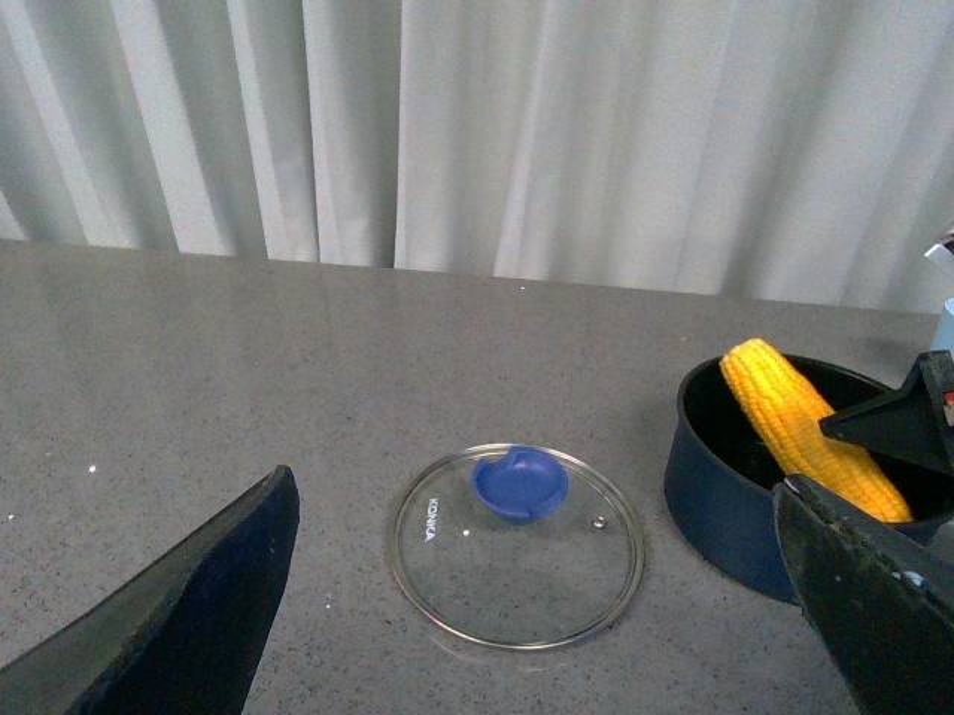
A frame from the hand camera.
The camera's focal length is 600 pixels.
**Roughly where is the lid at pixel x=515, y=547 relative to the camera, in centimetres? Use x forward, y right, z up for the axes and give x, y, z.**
39.2, 2.6, -11.9

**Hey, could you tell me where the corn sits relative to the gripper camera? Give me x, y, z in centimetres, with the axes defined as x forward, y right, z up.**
36.7, 18.9, -2.2

